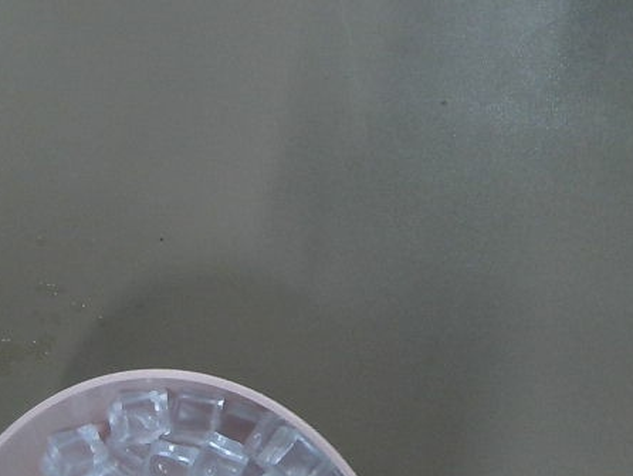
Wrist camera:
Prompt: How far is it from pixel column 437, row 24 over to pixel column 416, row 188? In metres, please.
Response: approx 0.092 meters

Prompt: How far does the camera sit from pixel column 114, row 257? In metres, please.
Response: Maybe 0.377 meters.

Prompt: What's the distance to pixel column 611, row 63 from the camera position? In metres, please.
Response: I'd estimate 0.346 meters.

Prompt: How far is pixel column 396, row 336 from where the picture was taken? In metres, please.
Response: Its depth is about 0.344 meters.

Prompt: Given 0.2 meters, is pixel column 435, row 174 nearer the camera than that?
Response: nope

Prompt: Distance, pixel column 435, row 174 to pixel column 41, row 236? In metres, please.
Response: Roughly 0.231 meters.

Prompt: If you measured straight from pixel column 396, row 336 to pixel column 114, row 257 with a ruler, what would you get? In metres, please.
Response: It's about 0.167 meters.

